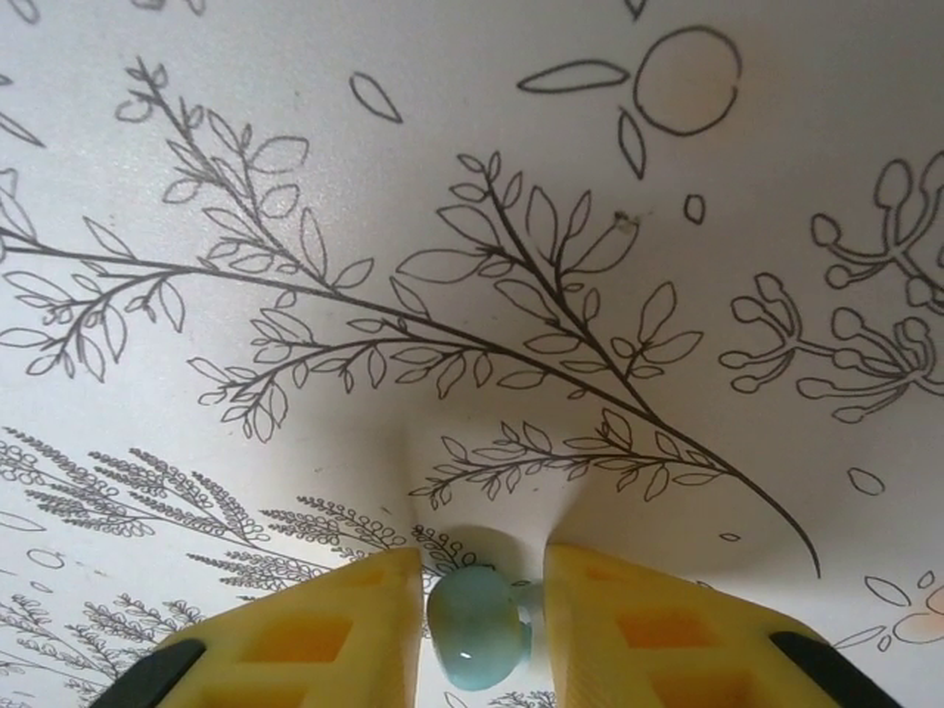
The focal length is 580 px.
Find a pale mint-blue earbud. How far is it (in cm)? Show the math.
Position in the image: (480, 634)
Edges: (434, 645), (517, 610)
Size in the image = √((517 - 434)² + (645 - 610)²) = 90 px
True size ≈ 1.4 cm
Distance = focal length · true size / size in the image = 580 · 1.4 / 90 = 9.0 cm
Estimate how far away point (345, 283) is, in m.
0.065
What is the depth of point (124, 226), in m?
0.063
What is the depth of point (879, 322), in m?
0.062
